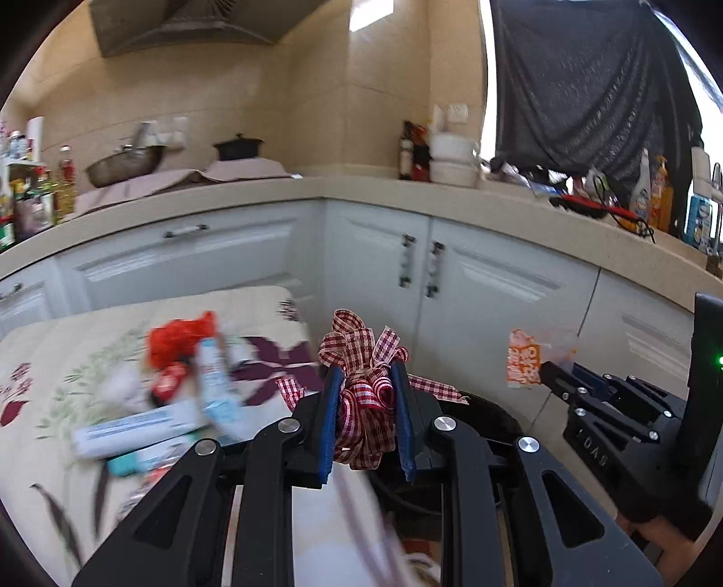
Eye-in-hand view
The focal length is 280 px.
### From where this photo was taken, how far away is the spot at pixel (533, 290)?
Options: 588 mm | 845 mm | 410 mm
410 mm

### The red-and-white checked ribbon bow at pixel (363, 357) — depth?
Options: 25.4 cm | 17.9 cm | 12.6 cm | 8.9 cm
12.6 cm

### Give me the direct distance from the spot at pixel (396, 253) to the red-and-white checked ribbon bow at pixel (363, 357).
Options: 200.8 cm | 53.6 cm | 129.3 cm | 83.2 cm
53.6 cm

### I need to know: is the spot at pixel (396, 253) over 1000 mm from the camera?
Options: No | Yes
No

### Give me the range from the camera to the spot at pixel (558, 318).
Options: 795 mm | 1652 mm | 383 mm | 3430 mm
383 mm

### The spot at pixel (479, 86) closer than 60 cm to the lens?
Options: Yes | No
No

